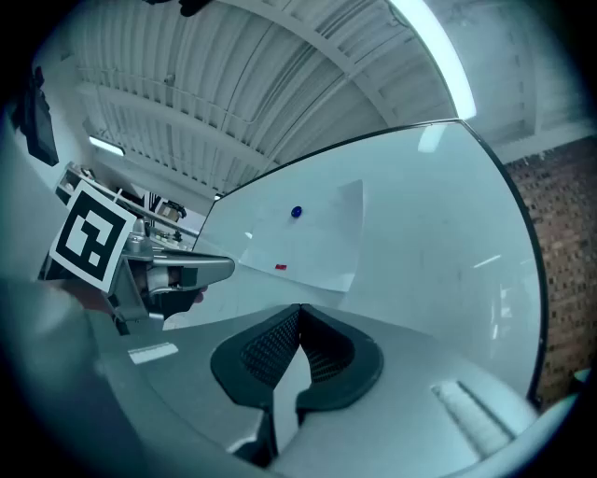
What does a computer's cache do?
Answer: It keeps recently or often used data close at hand so that it can be fetched faster.
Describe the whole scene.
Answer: A gripper with dark, ridged fingers points toward a large, shiny white surface with a dark edge, where a pale sheet, a round blue item and a small red item can be seen. On the left is a metallic device with a black-and-white square marker. A white ribbed ceiling with bright lights is overhead, and a brick-like brown surface is on the right.
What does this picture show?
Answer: It is a wide-angle view from a gripper facing a glossy white board or table with a pale sheet, a blue round item and a small red item on it.
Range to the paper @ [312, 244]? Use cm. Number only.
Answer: 27.2
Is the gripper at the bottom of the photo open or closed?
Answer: Mostly closed, with a narrow gap.
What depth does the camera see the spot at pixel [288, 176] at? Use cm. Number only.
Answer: 44.1
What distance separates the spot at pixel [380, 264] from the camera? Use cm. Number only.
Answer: 19.2
